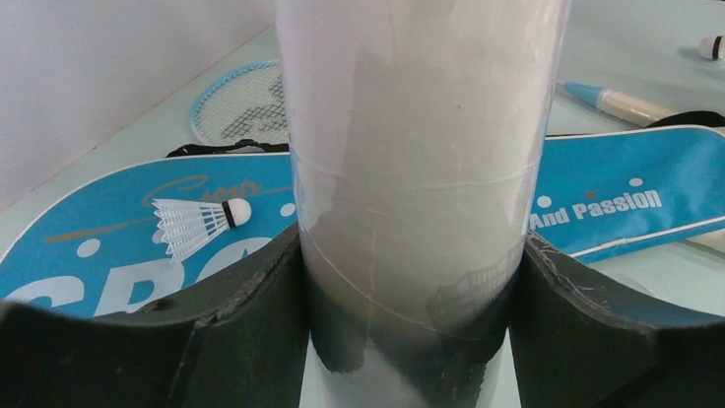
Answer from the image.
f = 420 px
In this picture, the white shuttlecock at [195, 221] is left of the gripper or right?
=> I'd say left.
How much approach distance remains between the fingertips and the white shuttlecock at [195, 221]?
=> Roughly 12.9 centimetres.
